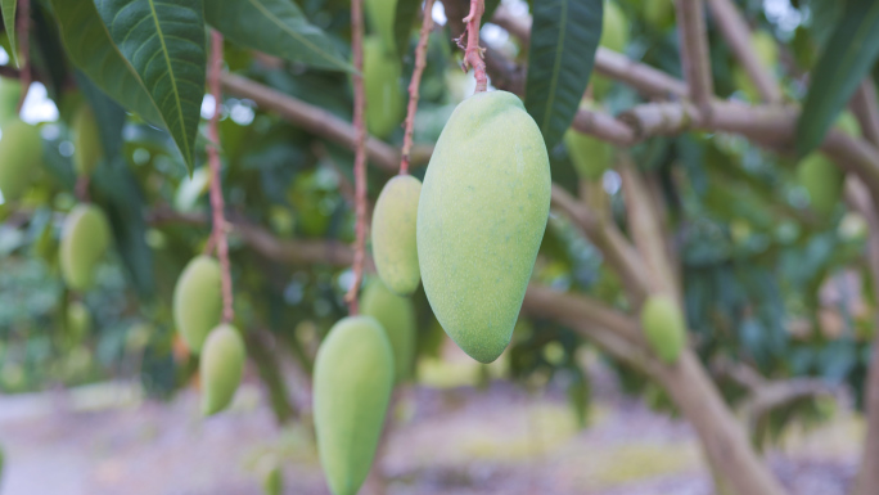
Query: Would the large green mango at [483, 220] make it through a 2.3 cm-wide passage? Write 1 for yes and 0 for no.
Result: 0
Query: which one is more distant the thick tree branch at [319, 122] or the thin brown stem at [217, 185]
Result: thick tree branch
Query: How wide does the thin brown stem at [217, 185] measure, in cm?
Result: 0.5
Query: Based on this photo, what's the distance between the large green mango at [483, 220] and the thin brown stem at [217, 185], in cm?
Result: 28.9
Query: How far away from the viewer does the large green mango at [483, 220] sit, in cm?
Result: 45.9
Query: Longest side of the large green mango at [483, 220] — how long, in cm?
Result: 12.1
